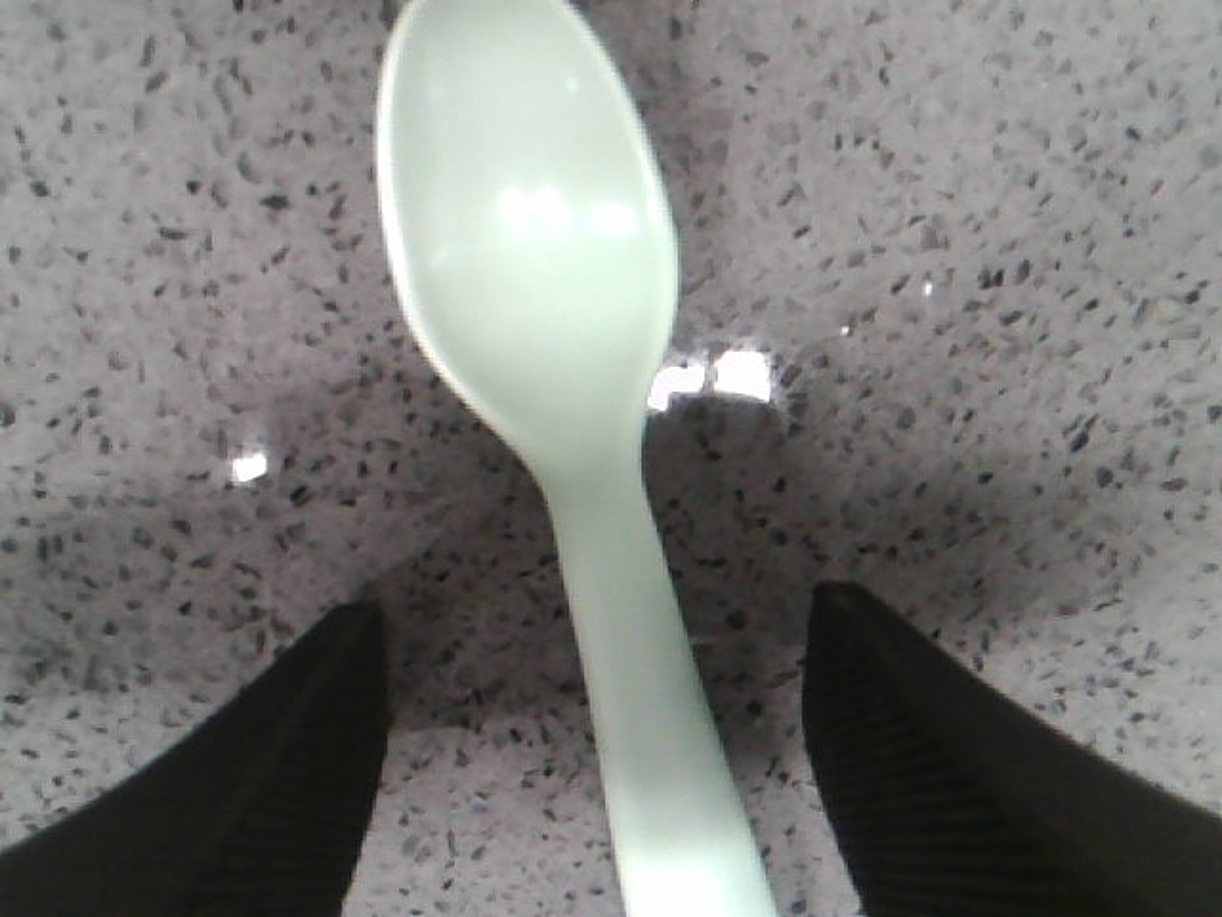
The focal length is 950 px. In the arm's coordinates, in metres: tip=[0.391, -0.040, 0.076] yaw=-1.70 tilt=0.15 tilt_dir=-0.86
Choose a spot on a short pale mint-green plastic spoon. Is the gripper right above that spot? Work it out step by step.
Short pale mint-green plastic spoon: pixel (527, 224)
Going straight down, the gripper lands at: (584, 633)
Gap right in the picture ≈ -0.008 m
Gap up in the picture ≈ 0.053 m
Picture right, in the arm's axes = (cos(yaw), sin(yaw)) = (cos(-1.70), sin(-1.70)) = (-0.129, -0.992)
Picture up, in the arm's axes = (-sin(yaw), cos(yaw)) = (0.992, -0.129)
Move = gap right × picture right + gap up × picture up = -0.008 × (-0.129, -0.992) + 0.053 × (0.992, -0.129) = (0.054, 0.001) m
New position = tip + move = (0.391, -0.040) + (0.054, 0.001) = (0.445, -0.039) m
Distance to move = √(0.054² + 0.001²) = 0.054 m
Lined up (within 0.02 m)? 0.054 ≥ 0.02, so no
